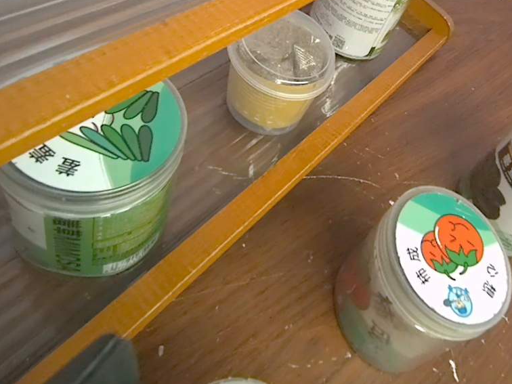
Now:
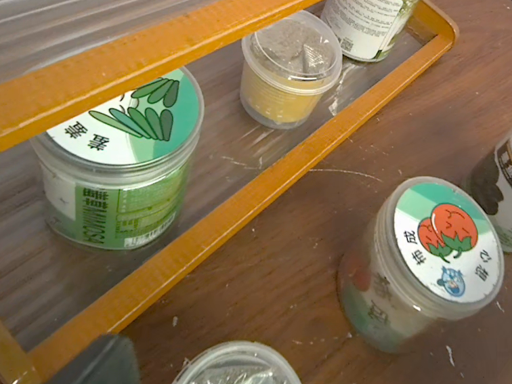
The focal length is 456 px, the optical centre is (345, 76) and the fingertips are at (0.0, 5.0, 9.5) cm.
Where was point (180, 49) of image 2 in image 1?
[157, 62]
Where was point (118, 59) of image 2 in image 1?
[85, 77]
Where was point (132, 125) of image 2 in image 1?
[107, 145]
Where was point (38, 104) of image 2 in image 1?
out of view
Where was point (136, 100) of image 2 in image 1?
[111, 116]
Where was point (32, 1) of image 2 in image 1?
out of view
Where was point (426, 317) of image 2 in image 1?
[431, 339]
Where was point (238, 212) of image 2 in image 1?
[228, 228]
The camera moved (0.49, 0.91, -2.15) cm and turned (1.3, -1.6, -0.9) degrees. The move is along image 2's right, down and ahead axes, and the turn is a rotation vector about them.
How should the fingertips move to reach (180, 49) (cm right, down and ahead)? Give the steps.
Same point in image 1: (157, 62)
Lens distortion: small
Corrected for the turn = (157, 62) rotated by (-1.3, 1.6, 0.9) degrees = (172, 70)
Disparity in y = 70 - 49 = 21 px
Pixels from centre = 70 - 76 = -6 px
Depth = (focal length * move down - pixels from centre * move ahead) / disparity = (456 * 0.91 - (-6) * (-2.15)) / 21 = (414.96 - 12.9) / 21 = 402.06 / 21 = 19.1 cm
Right of the camera = (x - centre x) * depth / focal length = (180 - 345) * 19.1 / 456 = -6.9 cm
Down from the camera = (y - centre y) * depth / focal length = (49 - 76) * 19.1 / 456 = -1.1 cm
Offset = (right, down, depth) - fingertips = (-6.9, -1.1, 19.1) - (0.0, 5.0, 9.5) = (-6.9, -6.1, 9.6) cm
Between the fingers? no
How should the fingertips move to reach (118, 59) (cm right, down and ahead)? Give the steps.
Same point in image 1: (85, 77)
Lens distortion: small
Corrected for the turn = (85, 77) rotated by (-1.3, 1.6, 0.9) degrees = (101, 83)
Disparity in y = 83 - 59 = 24 px
Pixels from centre = 83 - 76 = 7 px
Depth = (focal length * move down - pixels from centre * move ahead) / disparity = (456 * 0.91 - 7 * (-2.15)) / 24 = (414.96 - (-15.05)) / 24 = 430.01 / 24 = 17.9 cm
Right of the camera = (x - centre x) * depth / focal length = (118 - 345) * 17.9 / 456 = -8.9 cm
Down from the camera = (y - centre y) * depth / focal length = (59 - 76) * 17.9 / 456 = -0.7 cm
Offset = (right, down, depth) - fingertips = (-8.9, -0.7, 17.9) - (0.0, 5.0, 9.5) = (-8.9, -5.7, 8.4) cm
Between the fingers? no
